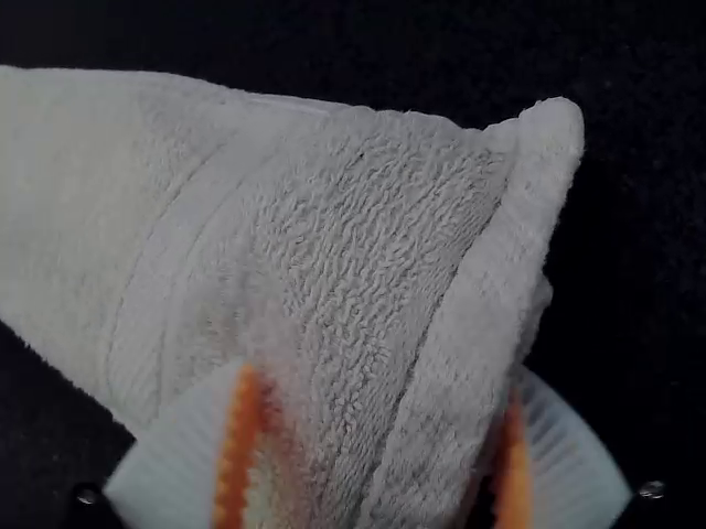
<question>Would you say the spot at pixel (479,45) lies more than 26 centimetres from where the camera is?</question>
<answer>No.</answer>
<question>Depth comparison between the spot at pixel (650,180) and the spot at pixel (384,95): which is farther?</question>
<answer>The spot at pixel (384,95).</answer>
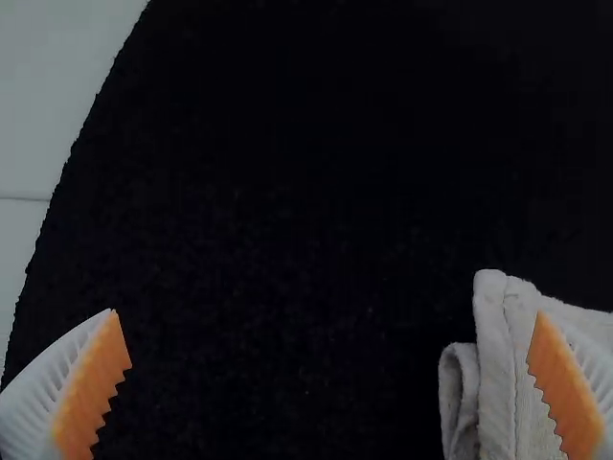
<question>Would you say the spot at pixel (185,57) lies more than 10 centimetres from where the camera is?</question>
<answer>Yes.</answer>
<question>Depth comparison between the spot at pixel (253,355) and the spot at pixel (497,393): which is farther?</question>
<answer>The spot at pixel (253,355).</answer>
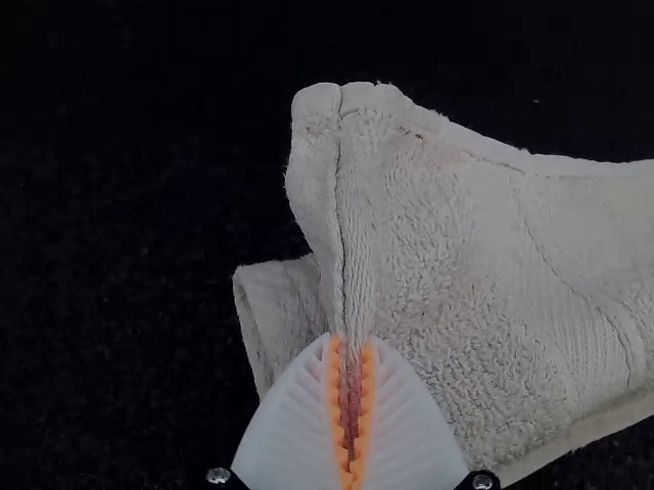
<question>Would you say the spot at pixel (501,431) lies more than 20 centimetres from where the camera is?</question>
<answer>No.</answer>
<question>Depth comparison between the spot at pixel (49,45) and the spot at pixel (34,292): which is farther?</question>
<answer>The spot at pixel (49,45).</answer>
